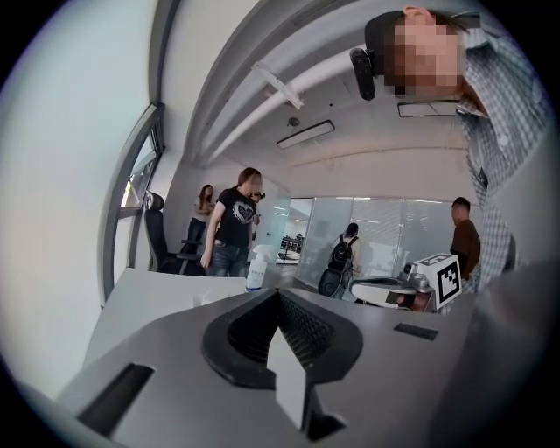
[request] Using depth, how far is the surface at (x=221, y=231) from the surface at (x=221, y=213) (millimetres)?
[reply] 147 mm
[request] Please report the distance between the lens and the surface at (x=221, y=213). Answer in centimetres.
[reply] 100.2 cm
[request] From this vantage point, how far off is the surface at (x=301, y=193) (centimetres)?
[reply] 396.4 cm
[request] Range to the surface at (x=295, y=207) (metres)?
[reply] 4.132 m
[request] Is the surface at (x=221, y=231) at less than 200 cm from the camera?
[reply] Yes
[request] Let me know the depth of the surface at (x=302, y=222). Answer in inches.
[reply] 151.3 in
